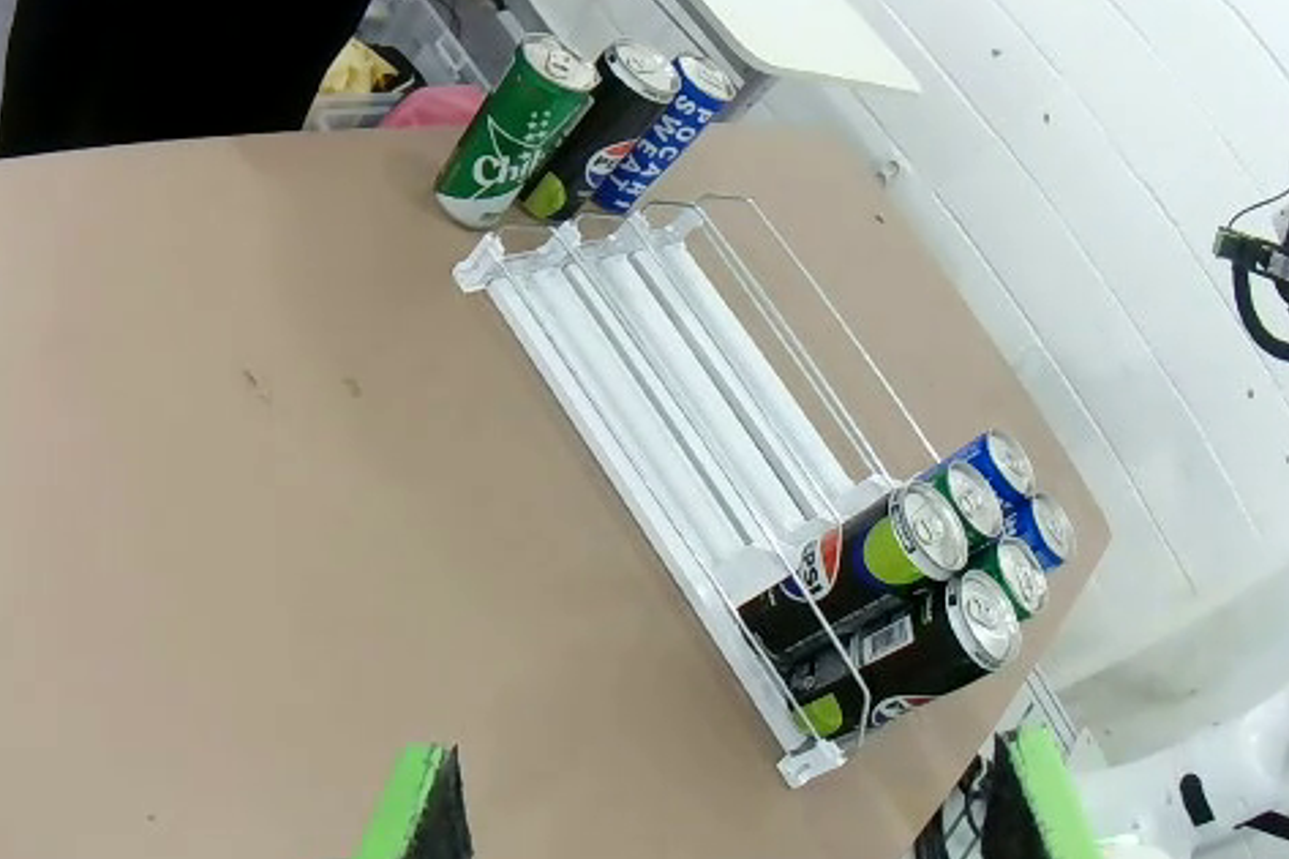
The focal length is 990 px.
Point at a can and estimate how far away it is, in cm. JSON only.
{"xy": [540, 99], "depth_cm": 55.2}
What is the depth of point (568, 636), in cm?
51.2
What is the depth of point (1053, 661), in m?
2.075
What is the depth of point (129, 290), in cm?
46.0
